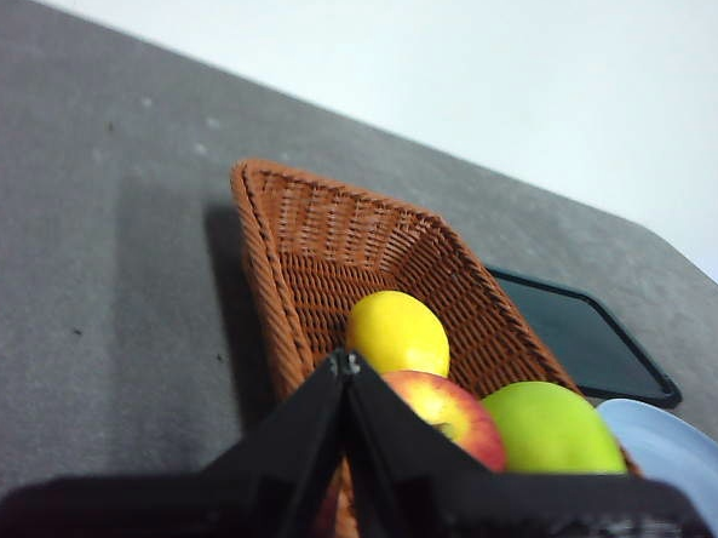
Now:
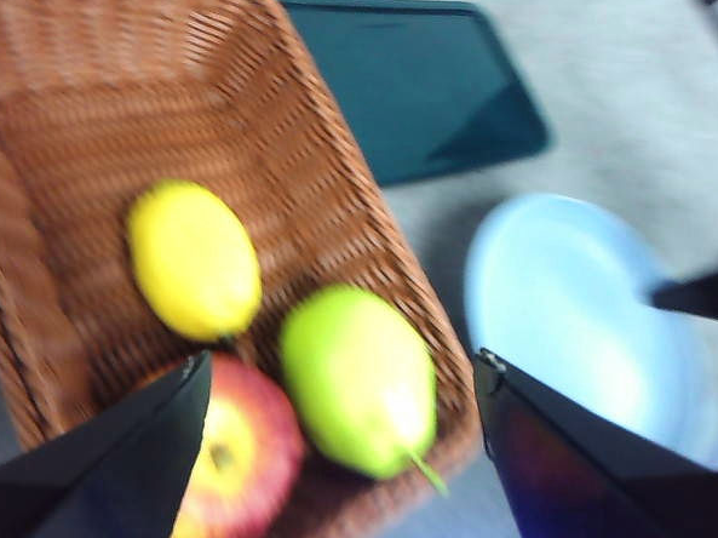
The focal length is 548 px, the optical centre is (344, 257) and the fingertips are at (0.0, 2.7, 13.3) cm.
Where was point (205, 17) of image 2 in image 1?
[402, 232]
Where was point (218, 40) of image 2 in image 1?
[407, 249]
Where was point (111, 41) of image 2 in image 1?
[341, 234]
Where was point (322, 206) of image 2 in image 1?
[485, 350]
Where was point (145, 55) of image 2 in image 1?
[358, 249]
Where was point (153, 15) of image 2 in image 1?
[370, 223]
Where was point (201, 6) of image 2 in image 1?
[402, 225]
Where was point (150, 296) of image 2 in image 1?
[366, 347]
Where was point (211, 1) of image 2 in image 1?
[409, 223]
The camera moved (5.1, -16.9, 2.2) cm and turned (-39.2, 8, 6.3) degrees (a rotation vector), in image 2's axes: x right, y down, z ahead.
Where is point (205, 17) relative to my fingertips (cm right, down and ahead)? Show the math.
Same point in image 1: (402, 232)
Lens distortion: small
With the camera's turn undone = (402, 232) rotated by (39.2, -8, -6.3) degrees = (298, -236)
Parallax in y = -236 - 17 = -253 px
Pixels from centre = -236 - 257 = -493 px
Depth = (focal length * move down - pixels from centre * move ahead) / parallax = (548 * (-16.9) - (-493) * 2.2) / (-253) = (-9261.2 - (-1084.6)) / (-253) = -8176.6 / (-253) = 32.3 cm
Right of the camera = (x - centre x) * depth / focal length = (205 - 344) * 32.3 / 548 = -8.2 cm
Down from the camera = (y - centre y) * depth / focal length = (17 - 257) * 32.3 / 548 = -14.1 cm
From the fingertips = (right, down, depth) - fingertips = (-8.2, -14.1, 32.3) - (0.0, 2.7, 13.3) = (-8.2, -16.8, 19.0) cm
Would the fingertips close on that exact spot? no
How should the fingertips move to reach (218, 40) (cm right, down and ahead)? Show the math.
Same point in image 1: (407, 249)
Lens distortion: small
With the camera's turn undone = (407, 249) rotated by (39.2, -8, -6.3) degrees = (307, -207)
Parallax in y = -207 - 40 = -247 px
Pixels from centre = -207 - 257 = -464 px
Depth = (focal length * move down - pixels from centre * move ahead) / parallax = (548 * (-16.9) - (-464) * 2.2) / (-247) = (-9261.2 - (-1020.8)) / (-247) = -8240.4 / (-247) = 33.4 cm
Right of the camera = (x - centre x) * depth / focal length = (218 - 344) * 33.4 / 548 = -7.7 cm
Down from the camera = (y - centre y) * depth / focal length = (40 - 257) * 33.4 / 548 = -13.2 cm
From the fingertips = (right, down, depth) - fingertips = (-7.7, -13.2, 33.4) - (0.0, 2.7, 13.3) = (-7.7, -15.9, 20.1) cm
Would the fingertips close on that exact spot? no
